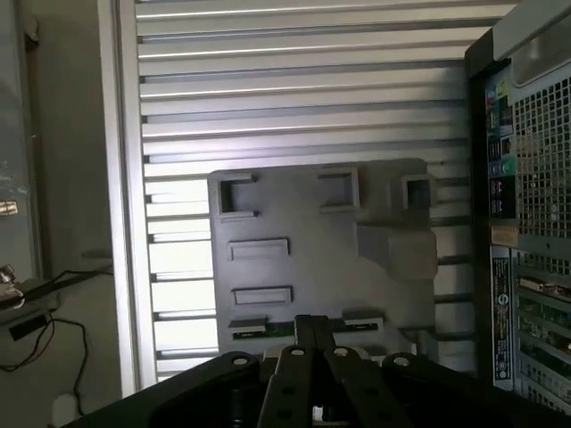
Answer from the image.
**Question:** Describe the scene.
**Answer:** A black gripper reaches in from the bottom edge over a slatted metal surface. A grey plastic tray with raised holders lies on the slats, and a computer case with ports and a mesh panel stands at the right. Some dark cables are visible on the left.

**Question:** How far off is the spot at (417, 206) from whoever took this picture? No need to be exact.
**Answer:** roughly 334 mm

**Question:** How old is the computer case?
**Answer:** Can't tell from the photo.

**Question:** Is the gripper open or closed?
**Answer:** The gripper looks closed, with its fingers together.

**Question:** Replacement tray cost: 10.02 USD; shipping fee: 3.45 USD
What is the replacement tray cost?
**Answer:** The replacement tray costs 10.02 USD.

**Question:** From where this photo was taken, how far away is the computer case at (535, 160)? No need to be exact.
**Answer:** roughly 273 mm

